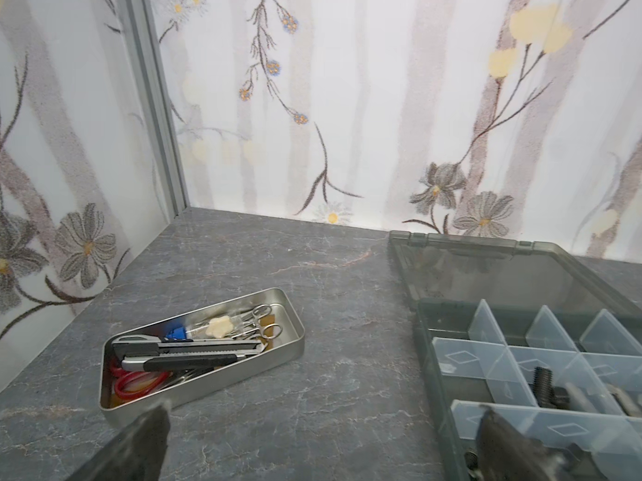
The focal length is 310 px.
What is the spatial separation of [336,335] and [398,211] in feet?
0.988

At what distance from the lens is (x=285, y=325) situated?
1.261ft

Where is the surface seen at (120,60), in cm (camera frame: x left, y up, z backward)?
(30.1, 25.3, -47.1)

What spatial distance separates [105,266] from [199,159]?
0.238 m

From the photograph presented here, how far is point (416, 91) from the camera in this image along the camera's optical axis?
1.634 feet

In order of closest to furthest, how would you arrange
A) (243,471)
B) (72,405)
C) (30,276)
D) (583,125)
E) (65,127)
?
(243,471), (72,405), (30,276), (65,127), (583,125)

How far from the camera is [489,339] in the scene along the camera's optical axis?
1.118 ft

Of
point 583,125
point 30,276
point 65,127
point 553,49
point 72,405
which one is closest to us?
point 72,405

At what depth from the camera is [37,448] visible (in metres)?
0.266

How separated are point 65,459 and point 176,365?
4.13 inches

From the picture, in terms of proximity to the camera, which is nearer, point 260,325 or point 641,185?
point 260,325

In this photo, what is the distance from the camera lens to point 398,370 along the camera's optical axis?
34.7 centimetres

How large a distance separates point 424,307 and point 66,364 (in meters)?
0.404

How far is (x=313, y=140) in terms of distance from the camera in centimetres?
55.4

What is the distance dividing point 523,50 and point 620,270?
0.379 m

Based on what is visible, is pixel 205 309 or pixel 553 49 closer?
pixel 205 309

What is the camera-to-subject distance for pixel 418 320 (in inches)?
13.89

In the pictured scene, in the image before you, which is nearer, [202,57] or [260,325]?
[260,325]

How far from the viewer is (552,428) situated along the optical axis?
0.263m

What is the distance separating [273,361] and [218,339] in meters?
0.066

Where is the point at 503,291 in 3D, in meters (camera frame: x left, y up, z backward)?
(-0.273, -0.072, -0.460)

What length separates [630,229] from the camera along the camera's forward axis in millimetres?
558

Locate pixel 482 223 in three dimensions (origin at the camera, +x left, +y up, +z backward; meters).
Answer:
(-0.307, 0.030, -0.589)
